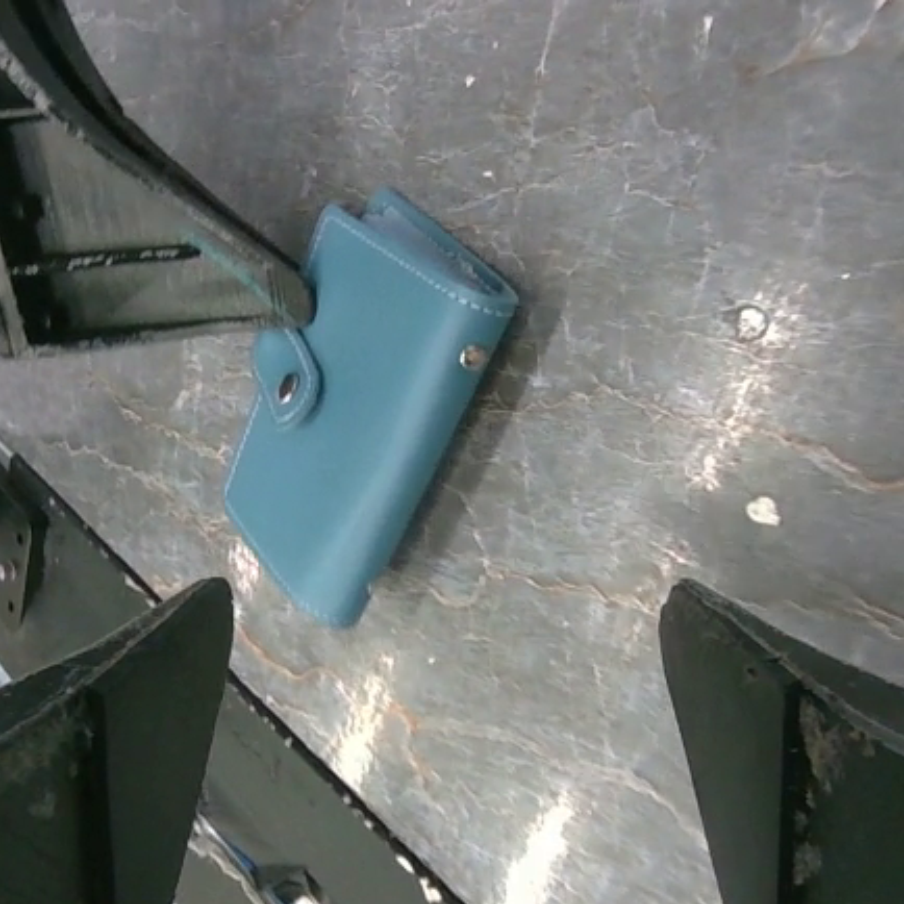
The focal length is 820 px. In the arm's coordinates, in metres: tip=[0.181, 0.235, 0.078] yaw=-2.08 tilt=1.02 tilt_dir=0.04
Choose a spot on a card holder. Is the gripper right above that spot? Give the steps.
Card holder: at (367, 390)
Going straight down, the gripper lands at: (620, 558)
Error right in the image ≈ -0.063 m
Error up in the image ≈ 0.043 m
Image right, in the arm's axes = (cos(yaw), sin(yaw)) = (cos(-2.08), sin(-2.08)) = (-0.487, -0.873)
Image up, in the arm's axes = (-sin(yaw), cos(yaw)) = (0.873, -0.487)
Move = error right * image right + error up * image up = -0.063 * (-0.487, -0.873) + 0.043 * (0.873, -0.487) = (0.068, 0.034) m
Goal = tip + move = (0.181, 0.235) + (0.068, 0.034) = (0.249, 0.269) m
Distance to move = sqrt(0.068^2 + 0.034^2) = 0.076 m
Lined up (within 0.02 m)? 0.076 >= 0.02, so no
